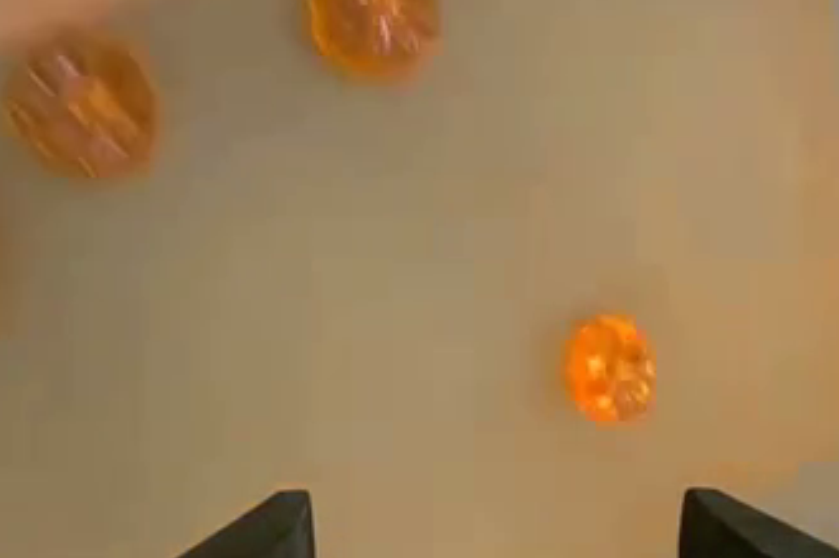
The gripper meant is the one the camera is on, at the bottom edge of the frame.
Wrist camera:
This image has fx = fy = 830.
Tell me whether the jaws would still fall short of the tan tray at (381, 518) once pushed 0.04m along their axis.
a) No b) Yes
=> b) Yes
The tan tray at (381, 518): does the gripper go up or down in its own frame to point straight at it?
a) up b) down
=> b) down
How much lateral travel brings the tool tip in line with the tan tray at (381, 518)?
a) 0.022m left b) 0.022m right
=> a) 0.022m left
